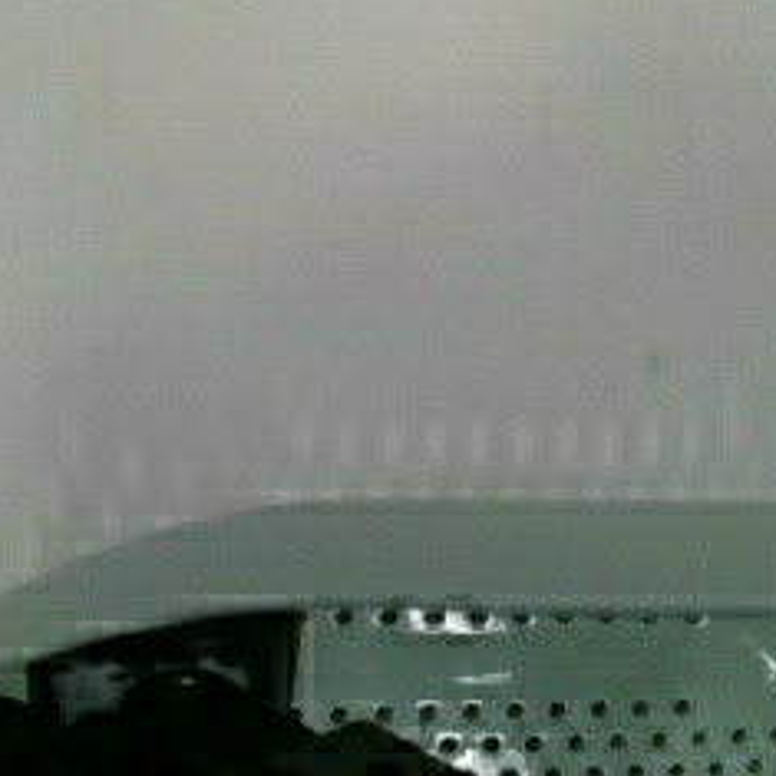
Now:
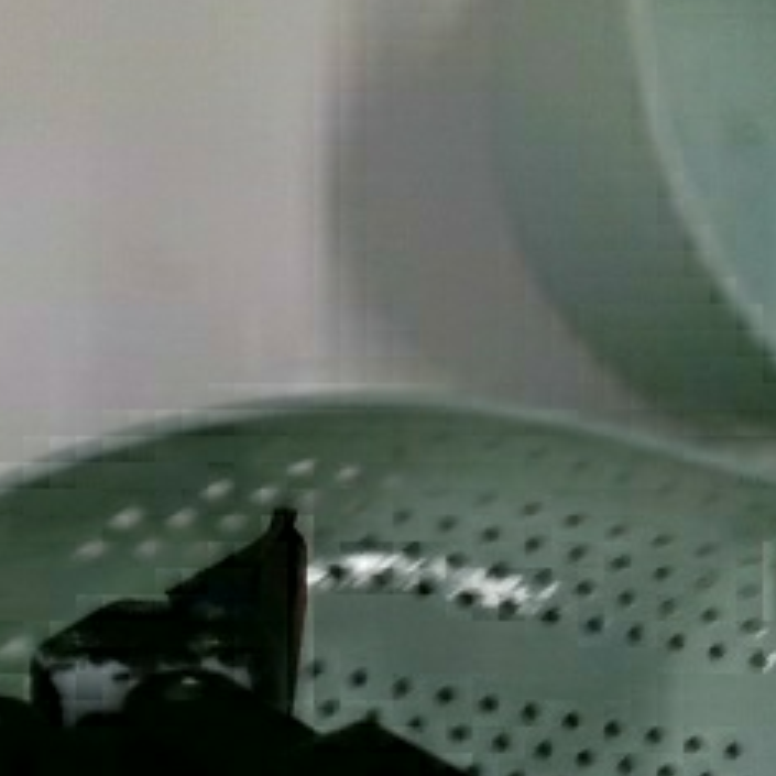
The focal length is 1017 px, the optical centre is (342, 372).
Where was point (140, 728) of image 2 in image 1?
on the gripper
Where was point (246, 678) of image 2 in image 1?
on the gripper
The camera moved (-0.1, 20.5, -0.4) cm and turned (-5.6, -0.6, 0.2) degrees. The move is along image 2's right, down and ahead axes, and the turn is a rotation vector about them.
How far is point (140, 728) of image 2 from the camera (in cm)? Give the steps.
Match in image 1: it moves with the camera, so can't triangulate
Depth ≈ 9.7 cm
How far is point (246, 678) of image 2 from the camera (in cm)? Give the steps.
Match in image 1: it moves with the camera, so can't triangulate
Depth ≈ 11.0 cm
